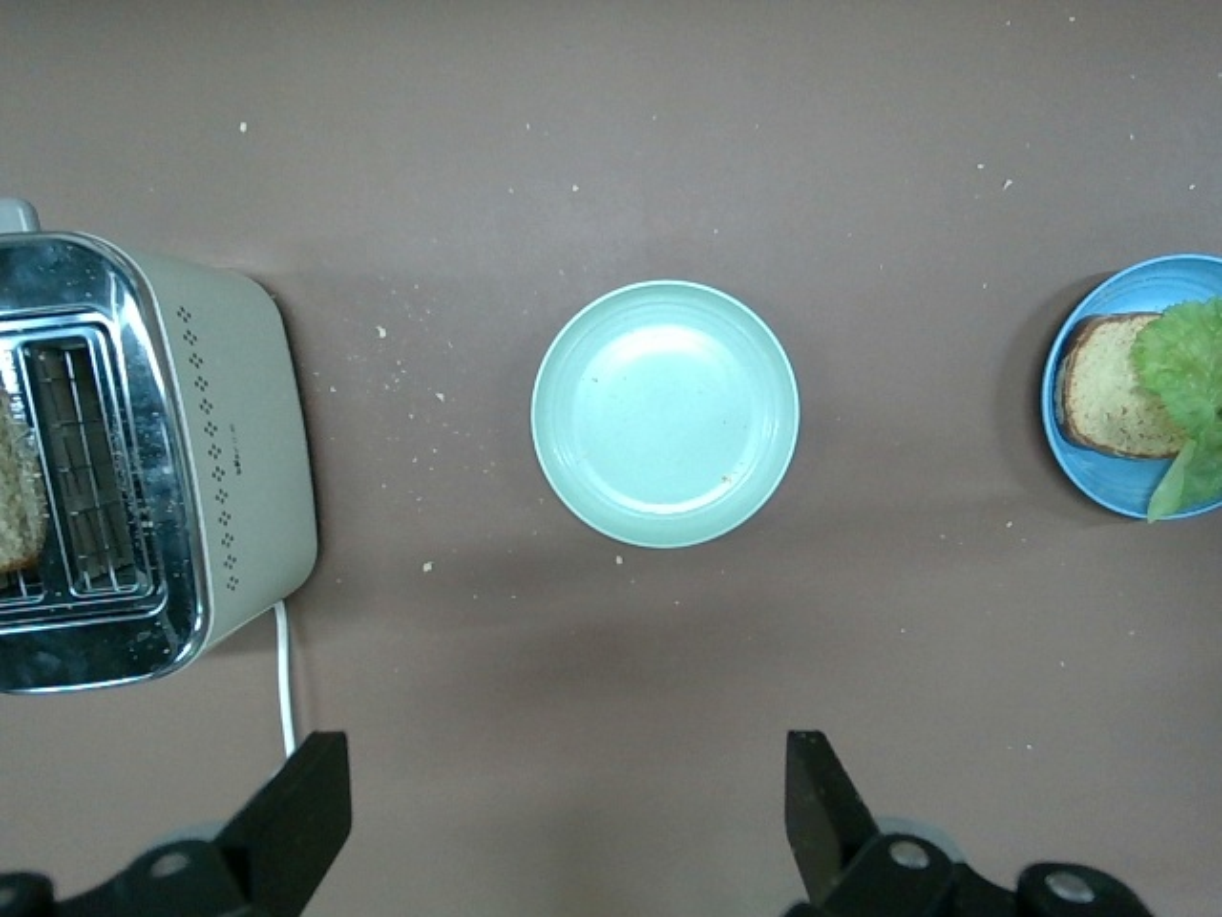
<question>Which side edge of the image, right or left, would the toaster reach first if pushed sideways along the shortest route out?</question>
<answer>left</answer>
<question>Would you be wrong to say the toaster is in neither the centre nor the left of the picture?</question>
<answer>yes</answer>
